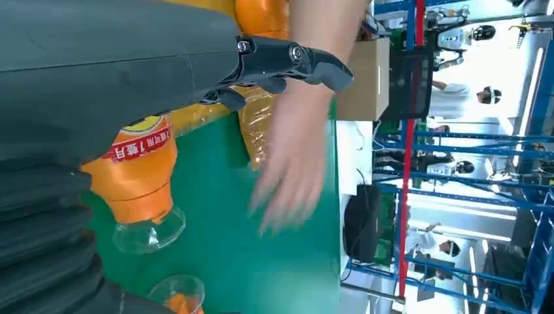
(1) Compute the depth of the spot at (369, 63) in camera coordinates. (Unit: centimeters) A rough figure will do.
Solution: 71
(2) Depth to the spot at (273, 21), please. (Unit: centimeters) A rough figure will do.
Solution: 38
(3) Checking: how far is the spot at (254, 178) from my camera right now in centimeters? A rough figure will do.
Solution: 46
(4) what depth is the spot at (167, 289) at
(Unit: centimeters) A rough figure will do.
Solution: 31
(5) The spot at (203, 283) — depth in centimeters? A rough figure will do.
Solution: 37
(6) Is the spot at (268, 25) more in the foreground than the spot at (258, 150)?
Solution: yes
